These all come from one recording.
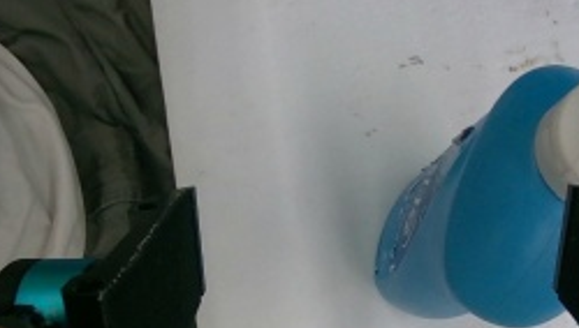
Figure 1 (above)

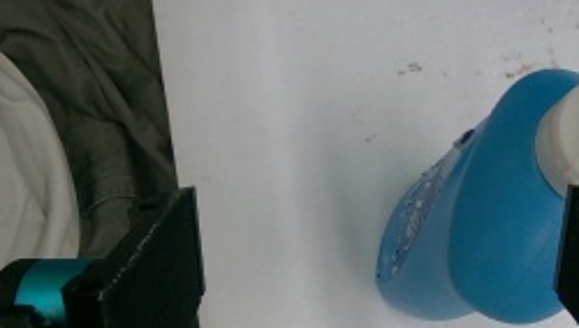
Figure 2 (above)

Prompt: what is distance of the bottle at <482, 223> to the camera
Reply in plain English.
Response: The estimated depth of the bottle at <482, 223> from the camera is 14.1 centimetres.

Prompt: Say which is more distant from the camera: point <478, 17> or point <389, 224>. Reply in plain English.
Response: From the camera's viewpoint, the farther of point <478, 17> and point <389, 224> is point <478, 17>.

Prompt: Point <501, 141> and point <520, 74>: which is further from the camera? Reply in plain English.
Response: Between point <520, 74> and point <501, 141>, the one that lies farther from the camera is point <520, 74>.

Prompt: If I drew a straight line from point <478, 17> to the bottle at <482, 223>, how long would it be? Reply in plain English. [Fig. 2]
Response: A string stretched from point <478, 17> to the bottle at <482, 223> would measure 24.5 centimetres.

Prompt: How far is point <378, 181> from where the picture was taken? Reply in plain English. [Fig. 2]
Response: The image puts point <378, 181> at a depth of 31.1 centimetres.

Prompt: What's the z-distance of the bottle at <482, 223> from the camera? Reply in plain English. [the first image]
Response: Along the camera's viewing axis, the bottle at <482, 223> is 13.8 centimetres out.

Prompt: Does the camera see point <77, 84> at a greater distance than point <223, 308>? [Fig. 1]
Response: Yes

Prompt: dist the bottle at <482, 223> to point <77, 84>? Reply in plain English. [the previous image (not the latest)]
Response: The Euclidean distance from the bottle at <482, 223> to point <77, 84> measures 31.7 centimetres.

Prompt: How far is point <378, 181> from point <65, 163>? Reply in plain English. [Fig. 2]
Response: A string stretched from point <378, 181> to point <65, 163> would measure 20.7 centimetres.

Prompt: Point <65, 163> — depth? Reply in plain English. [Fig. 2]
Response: Looking through the camera, point <65, 163> is about 34.6 centimetres away.

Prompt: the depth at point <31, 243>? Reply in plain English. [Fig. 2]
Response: The z-distance from the camera to point <31, 243> is 30.8 centimetres.

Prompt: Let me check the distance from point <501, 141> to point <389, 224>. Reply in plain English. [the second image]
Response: Between point <501, 141> and point <389, 224>, the distance is 14.4 centimetres.

